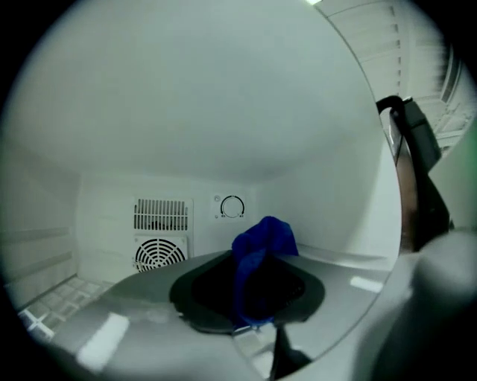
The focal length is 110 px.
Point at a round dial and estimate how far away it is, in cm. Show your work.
Location: (232, 208)
Edges: (220, 206), (244, 206)
Span in pixels = 244 - 220 = 24 px
True span ≈ 4.3 cm
Depth = focal length * true span / span in pixels = 110 * 4.3 / 24 = 19.7 cm
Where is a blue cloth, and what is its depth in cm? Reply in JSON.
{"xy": [270, 237], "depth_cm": 10.6}
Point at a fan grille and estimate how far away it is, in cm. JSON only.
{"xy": [154, 253], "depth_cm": 13.1}
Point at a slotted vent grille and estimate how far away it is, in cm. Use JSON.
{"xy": [153, 214], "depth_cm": 14.7}
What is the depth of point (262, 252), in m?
0.093
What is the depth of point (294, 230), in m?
0.139
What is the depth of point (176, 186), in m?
0.167
